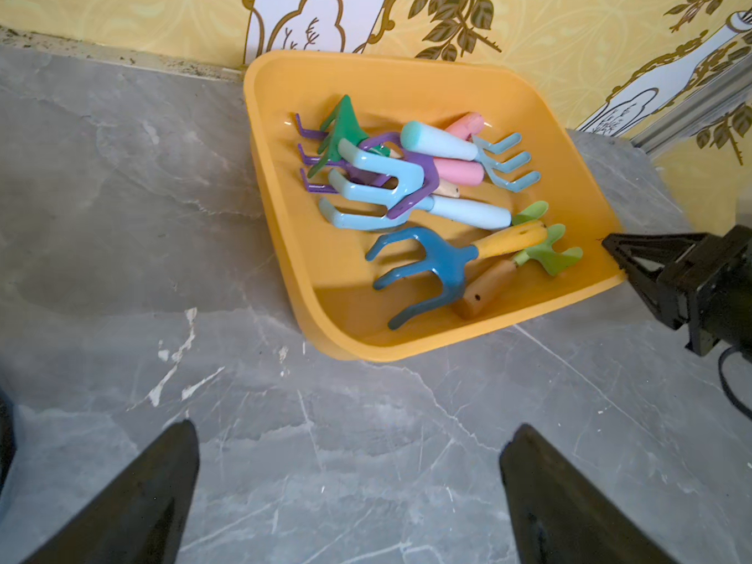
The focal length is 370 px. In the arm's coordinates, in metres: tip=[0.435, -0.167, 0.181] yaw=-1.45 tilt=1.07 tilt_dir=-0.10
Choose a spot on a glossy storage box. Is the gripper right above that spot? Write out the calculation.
Glossy storage box: at (398, 91)
Spot straight below the gripper: (242, 466)
Error right in the picture ≈ 0.096 m
Error up in the picture ≈ 0.295 m
Picture right, in the arm's axes = (cos(yaw), sin(yaw)) = (cos(-1.45), sin(-1.45)) = (0.121, -0.993)
Picture up, in the arm's axes = (-sin(yaw), cos(yaw)) = (0.993, 0.121)
Move = error right × picture right + error up × picture up = 0.096 × (0.121, -0.993) + 0.295 × (0.993, 0.121) = (0.305, -0.060) m
New position = tip + move = (0.435, -0.167) + (0.305, -0.060) = (0.740, -0.227) m
Distance to move = √(0.305² + (-0.060)²) = 0.311 m
Lined up (within 0.02 m)? 0.311 ≥ 0.02, so no
